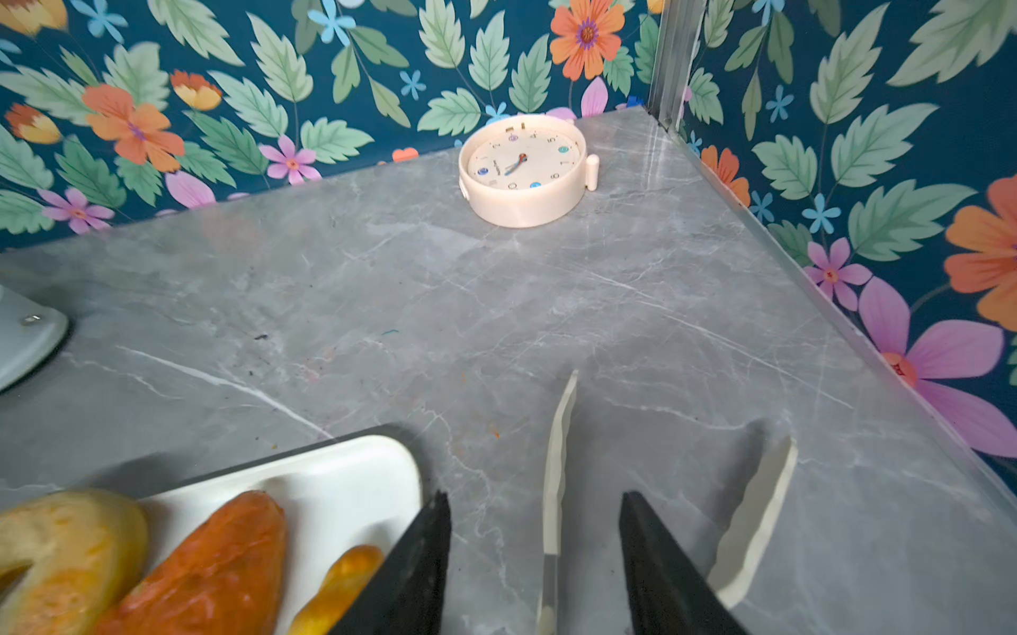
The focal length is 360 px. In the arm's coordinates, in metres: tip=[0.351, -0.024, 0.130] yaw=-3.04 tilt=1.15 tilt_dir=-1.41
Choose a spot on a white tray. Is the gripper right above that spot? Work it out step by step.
White tray: pixel (344, 488)
Going straight down, the gripper lands at: (555, 560)
Offset right in the image ≈ -0.127 m
Offset up in the image ≈ 0.036 m
Image right, in the arm's axes = (cos(yaw), sin(yaw)) = (cos(-3.04), sin(-3.04)) = (-0.995, -0.101)
Image up, in the arm's axes = (-sin(yaw), cos(yaw)) = (0.101, -0.995)
Move = offset right × image right + offset up × image up = -0.127 × (-0.995, -0.101) + 0.036 × (0.101, -0.995) = (0.130, -0.023) m
New position = tip + move = (0.351, -0.024) + (0.130, -0.023) = (0.481, -0.047) m
Length of the move = √(0.130² + (-0.023)²) = 0.132 m
Lined up (within 0.02 m)? 0.132 ≥ 0.02, so no
